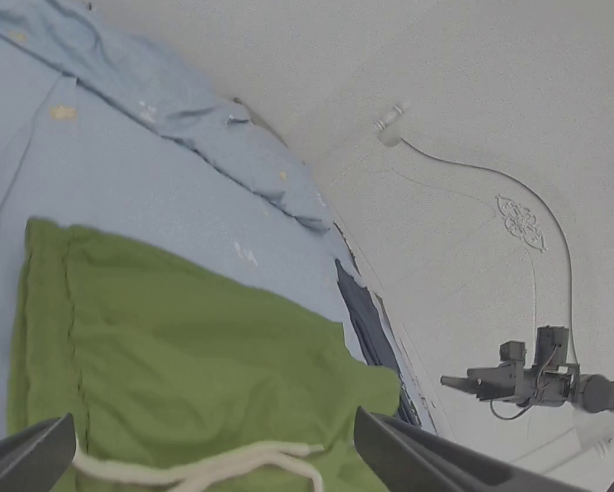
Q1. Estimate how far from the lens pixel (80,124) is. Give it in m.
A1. 0.28 m

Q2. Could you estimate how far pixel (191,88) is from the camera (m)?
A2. 0.56 m

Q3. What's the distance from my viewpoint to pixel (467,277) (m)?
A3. 0.97 m

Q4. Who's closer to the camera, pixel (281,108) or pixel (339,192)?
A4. pixel (339,192)

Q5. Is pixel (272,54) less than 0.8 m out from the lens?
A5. no

